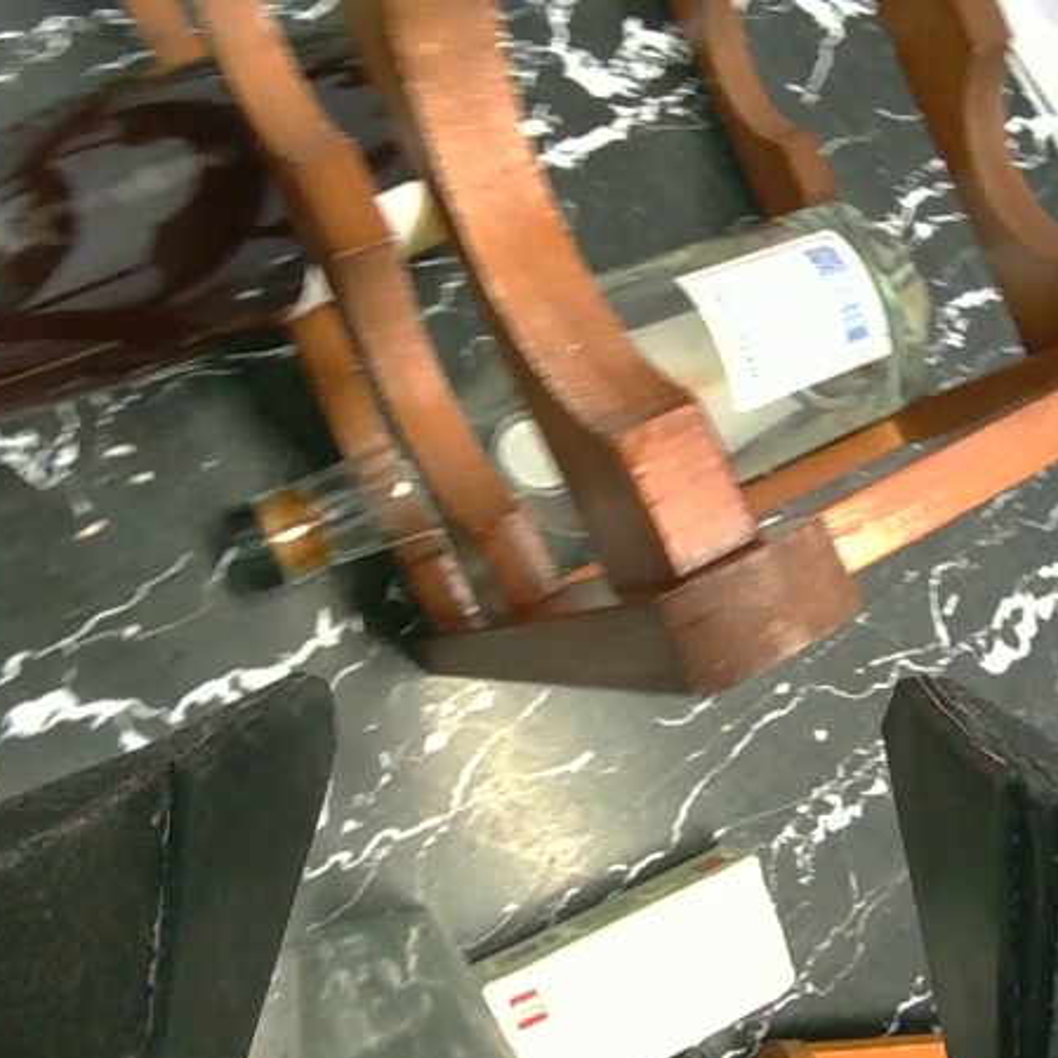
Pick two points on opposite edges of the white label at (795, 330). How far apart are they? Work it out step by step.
Real size ≈ 5.0 cm
Opposite edges: (763, 251), (816, 382)
Size in pixels = √((816 − 763)² + (382 − 251)²) = 141 px
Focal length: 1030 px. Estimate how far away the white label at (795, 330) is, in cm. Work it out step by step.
Distance from the camera = focal length × real size / size in pixels = 1030 × 5.0 / 141 = 36.5 cm
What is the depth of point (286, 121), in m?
0.248
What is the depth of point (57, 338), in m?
0.237
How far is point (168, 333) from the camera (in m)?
0.266
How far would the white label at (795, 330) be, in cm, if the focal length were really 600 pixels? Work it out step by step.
Distance from the camera = focal length × real size / size in pixels = 600 × 5.0 / 141 = 21.3 cm
